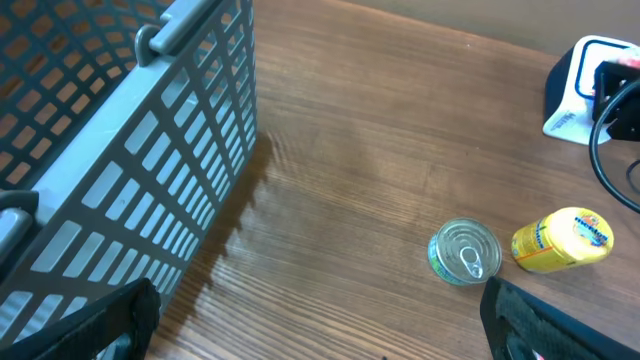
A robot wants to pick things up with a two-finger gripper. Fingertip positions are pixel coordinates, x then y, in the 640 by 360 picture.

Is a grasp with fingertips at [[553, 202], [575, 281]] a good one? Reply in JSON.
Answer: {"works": true}

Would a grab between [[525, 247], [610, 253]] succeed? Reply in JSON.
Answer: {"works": true}

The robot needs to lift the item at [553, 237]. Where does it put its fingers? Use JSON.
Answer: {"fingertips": [[543, 207], [587, 275]]}

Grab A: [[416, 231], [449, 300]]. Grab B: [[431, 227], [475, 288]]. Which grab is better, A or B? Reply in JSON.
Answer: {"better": "B", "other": "slips"}

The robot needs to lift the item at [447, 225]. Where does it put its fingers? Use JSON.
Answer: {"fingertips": [[438, 221], [481, 287]]}

